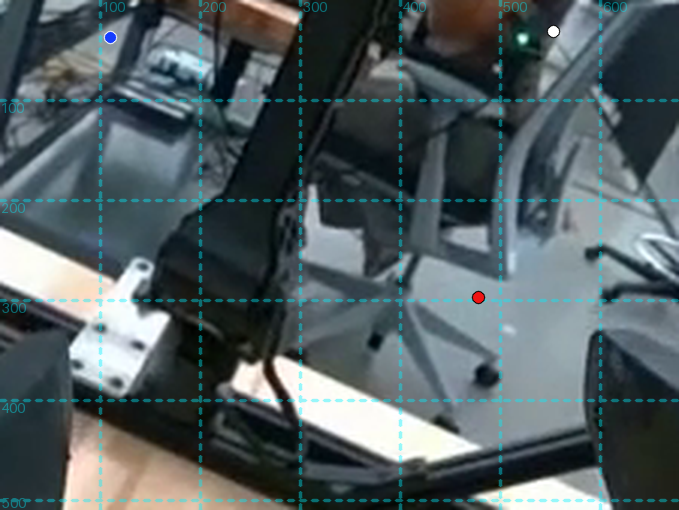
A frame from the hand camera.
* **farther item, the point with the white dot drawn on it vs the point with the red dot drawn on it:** The point with the red dot drawn on it
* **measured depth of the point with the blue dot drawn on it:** 11 ft
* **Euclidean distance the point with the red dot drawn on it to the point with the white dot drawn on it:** 5 ft
